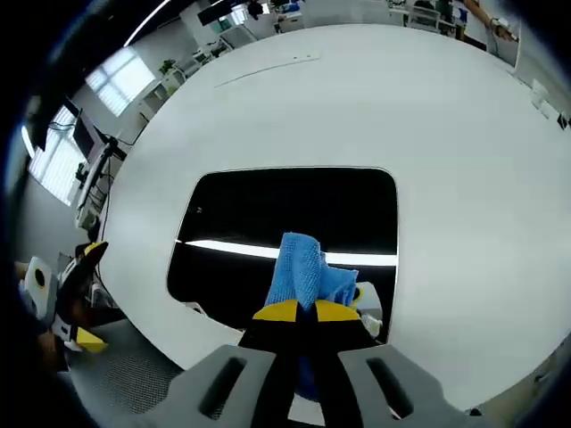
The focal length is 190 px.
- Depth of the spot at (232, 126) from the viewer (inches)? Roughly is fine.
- 9 in
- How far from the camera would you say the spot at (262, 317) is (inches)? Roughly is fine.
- 3 in
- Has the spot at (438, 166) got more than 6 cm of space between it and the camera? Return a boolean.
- True
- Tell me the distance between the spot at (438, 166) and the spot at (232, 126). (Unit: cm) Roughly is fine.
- 27 cm
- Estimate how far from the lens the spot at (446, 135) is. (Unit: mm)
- 146 mm
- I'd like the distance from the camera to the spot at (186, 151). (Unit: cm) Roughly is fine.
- 25 cm
